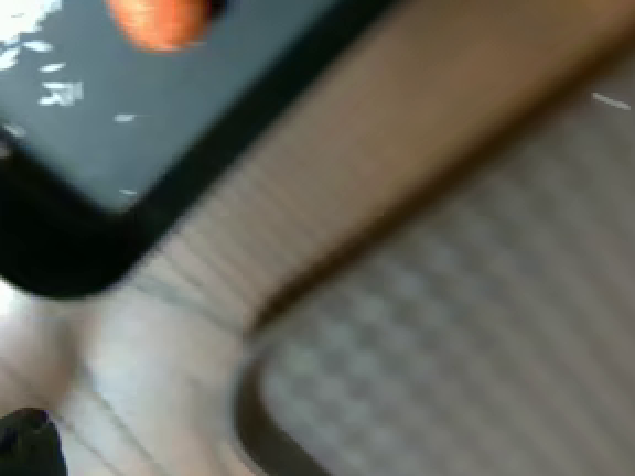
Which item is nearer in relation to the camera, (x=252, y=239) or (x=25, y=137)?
(x=25, y=137)

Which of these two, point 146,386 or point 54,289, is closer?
point 54,289

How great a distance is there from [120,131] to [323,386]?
0.132 metres

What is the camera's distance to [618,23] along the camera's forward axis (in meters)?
0.248

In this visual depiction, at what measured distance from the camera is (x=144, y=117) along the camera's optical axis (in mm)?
253

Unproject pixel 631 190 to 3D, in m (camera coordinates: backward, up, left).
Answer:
(-0.275, 0.019, -0.126)

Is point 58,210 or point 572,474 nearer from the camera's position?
point 58,210

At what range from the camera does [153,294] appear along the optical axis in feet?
0.937

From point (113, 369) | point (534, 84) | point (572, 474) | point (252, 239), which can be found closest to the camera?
point (534, 84)

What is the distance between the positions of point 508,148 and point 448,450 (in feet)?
0.468

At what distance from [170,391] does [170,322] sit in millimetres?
32

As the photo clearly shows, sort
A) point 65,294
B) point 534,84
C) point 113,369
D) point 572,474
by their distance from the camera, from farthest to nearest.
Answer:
point 572,474, point 113,369, point 534,84, point 65,294

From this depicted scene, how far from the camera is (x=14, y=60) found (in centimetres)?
24.2

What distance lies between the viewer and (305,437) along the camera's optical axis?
12.44 inches

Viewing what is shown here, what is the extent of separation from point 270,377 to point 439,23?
0.516 feet

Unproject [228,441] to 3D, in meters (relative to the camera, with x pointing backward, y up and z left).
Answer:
(-0.317, -0.087, 0.037)

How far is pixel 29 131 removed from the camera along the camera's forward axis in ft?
0.828

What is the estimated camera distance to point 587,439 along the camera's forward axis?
32.7 cm

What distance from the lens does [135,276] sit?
28.2cm

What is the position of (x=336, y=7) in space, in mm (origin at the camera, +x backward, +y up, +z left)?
(-240, 78, -7)

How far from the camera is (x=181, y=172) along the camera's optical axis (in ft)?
0.846

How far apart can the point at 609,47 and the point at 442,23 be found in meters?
0.065

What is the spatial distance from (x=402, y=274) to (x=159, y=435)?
0.124 m
